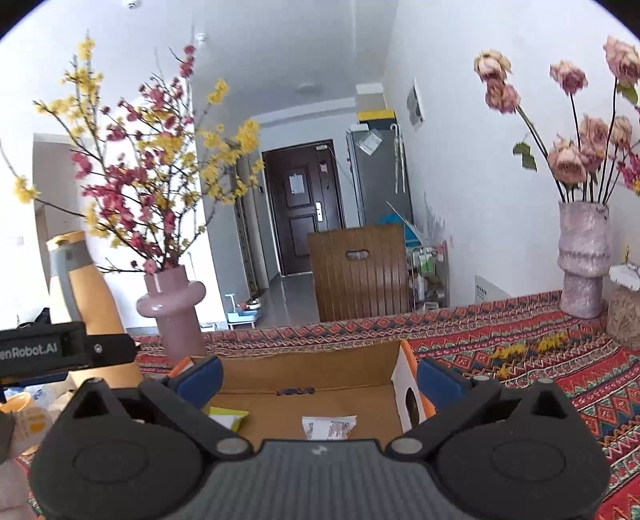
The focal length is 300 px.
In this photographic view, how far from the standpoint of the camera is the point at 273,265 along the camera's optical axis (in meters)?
4.556

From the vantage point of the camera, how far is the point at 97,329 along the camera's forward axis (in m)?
0.377

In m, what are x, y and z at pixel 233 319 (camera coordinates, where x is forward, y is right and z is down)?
(2.922, -0.885, 0.315)

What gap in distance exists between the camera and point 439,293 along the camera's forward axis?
6.694 ft

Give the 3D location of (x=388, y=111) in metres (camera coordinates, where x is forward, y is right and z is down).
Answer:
(2.746, 0.732, -1.908)

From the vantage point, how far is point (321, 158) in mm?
4427

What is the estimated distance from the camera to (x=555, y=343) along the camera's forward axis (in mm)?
376

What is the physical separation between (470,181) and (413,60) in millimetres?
1135

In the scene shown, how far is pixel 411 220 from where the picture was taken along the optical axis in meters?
2.908

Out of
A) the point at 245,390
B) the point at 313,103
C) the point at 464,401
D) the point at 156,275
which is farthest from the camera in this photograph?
the point at 313,103

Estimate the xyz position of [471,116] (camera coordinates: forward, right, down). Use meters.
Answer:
(1.081, 0.698, -0.798)

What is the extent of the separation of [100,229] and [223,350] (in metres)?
0.354

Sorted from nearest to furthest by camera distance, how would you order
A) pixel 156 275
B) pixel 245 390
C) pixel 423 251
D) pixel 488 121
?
1. pixel 245 390
2. pixel 156 275
3. pixel 488 121
4. pixel 423 251

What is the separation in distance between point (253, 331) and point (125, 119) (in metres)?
0.547

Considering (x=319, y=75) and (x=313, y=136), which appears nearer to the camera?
(x=319, y=75)

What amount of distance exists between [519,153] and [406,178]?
2586 mm

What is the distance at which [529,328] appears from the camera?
464mm

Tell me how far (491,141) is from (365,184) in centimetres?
199.3

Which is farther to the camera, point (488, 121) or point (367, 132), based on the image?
point (367, 132)

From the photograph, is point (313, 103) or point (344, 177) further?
point (344, 177)

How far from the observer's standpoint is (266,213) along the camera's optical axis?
452.2cm

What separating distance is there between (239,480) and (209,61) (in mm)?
3340

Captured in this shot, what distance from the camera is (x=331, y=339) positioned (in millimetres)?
595
